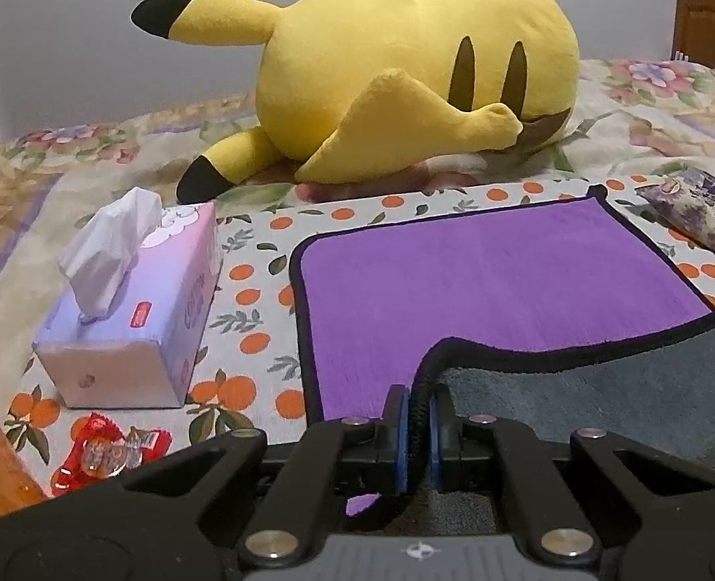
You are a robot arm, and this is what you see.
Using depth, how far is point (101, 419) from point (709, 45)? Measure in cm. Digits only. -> 194.1
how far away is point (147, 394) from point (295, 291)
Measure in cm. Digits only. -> 13.2
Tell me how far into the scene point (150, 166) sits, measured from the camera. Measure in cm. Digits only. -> 63.9
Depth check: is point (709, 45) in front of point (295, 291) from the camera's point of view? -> Nope.
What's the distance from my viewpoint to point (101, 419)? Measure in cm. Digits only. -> 26.2
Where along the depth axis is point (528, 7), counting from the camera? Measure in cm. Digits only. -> 47.1
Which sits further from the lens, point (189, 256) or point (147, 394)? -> point (189, 256)
